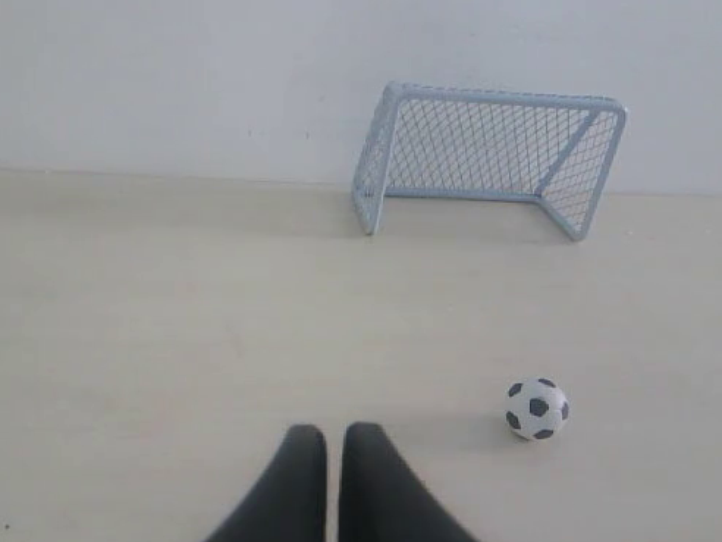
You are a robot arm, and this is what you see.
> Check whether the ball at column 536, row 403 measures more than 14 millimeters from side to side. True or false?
true
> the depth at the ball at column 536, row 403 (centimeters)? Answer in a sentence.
The ball at column 536, row 403 is at a depth of 39.7 centimeters.
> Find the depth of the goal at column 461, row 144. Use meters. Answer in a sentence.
The goal at column 461, row 144 sits 0.674 meters from the camera.
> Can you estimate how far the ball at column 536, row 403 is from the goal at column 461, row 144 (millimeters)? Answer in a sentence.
In the real scene, the goal at column 461, row 144 and the ball at column 536, row 403 are separated by 347 millimeters, point to point.
